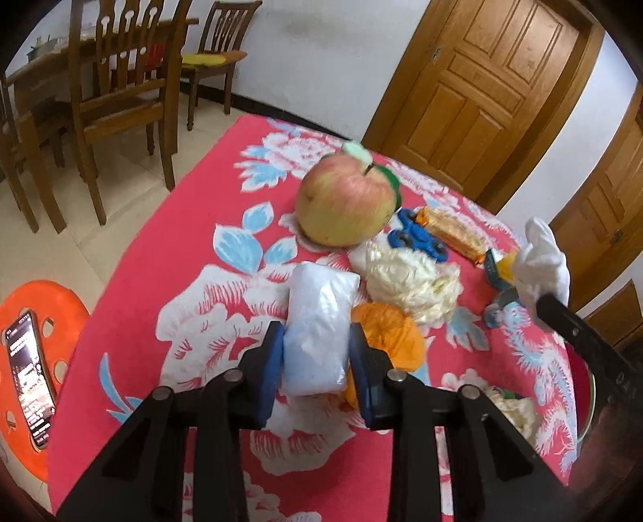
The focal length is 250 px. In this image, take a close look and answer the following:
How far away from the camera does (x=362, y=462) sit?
106 millimetres

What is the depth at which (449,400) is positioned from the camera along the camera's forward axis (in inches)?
2.62

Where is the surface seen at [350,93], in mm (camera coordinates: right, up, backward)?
(191, 1036, -1218)

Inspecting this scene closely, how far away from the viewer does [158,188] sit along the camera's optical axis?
2.966 feet

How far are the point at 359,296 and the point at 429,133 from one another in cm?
166.9

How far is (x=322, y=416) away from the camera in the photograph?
11.9 cm

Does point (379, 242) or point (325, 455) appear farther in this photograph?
point (379, 242)

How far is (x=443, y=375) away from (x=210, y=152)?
30.2cm

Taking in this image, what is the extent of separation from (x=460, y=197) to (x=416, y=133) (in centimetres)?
138.3

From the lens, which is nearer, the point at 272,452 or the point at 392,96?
the point at 272,452

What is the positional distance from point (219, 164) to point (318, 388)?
8.71 inches

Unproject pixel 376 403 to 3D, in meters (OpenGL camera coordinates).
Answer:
(0.018, -0.044, -0.069)

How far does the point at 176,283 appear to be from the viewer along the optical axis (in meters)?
0.137

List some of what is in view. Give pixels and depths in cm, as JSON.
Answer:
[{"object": "cream paper wad", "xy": [414, 281], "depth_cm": 13.3}, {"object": "white plastic packet", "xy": [318, 317], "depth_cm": 11.7}, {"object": "blue toy car", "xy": [418, 237], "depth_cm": 22.6}, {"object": "apple", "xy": [346, 201], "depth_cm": 14.9}, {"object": "crumpled orange bag", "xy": [396, 333], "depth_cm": 13.4}, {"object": "red flowered tablecloth", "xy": [209, 225], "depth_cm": 17.2}]

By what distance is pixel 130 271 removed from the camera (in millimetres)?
130

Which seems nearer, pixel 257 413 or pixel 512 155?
pixel 257 413

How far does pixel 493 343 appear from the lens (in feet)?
0.615

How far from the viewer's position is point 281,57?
1.175m
